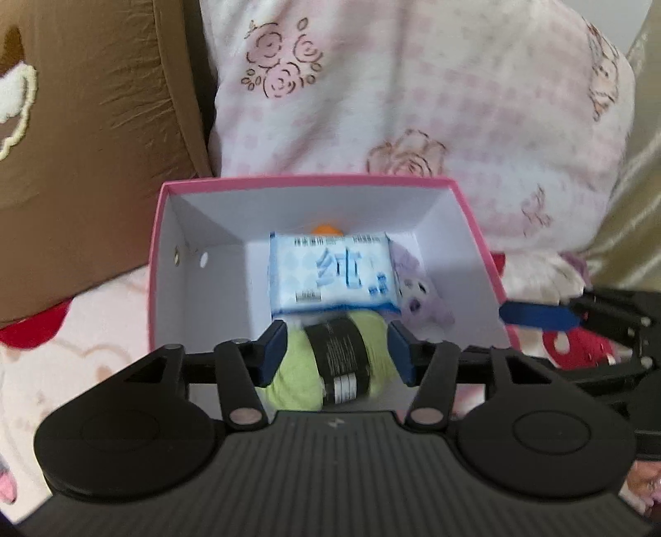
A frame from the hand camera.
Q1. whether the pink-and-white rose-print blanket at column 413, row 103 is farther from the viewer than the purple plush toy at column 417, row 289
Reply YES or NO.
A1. NO.

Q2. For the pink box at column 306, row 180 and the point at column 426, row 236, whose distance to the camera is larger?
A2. The point at column 426, row 236 is further.

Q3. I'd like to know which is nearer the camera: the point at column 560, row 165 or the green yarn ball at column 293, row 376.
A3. Looks like the green yarn ball at column 293, row 376.

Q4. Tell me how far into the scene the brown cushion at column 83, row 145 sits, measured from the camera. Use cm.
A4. 17.5 centimetres or so.

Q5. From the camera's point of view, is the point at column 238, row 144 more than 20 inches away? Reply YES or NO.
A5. NO.

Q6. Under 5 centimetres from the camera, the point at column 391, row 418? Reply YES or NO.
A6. NO.

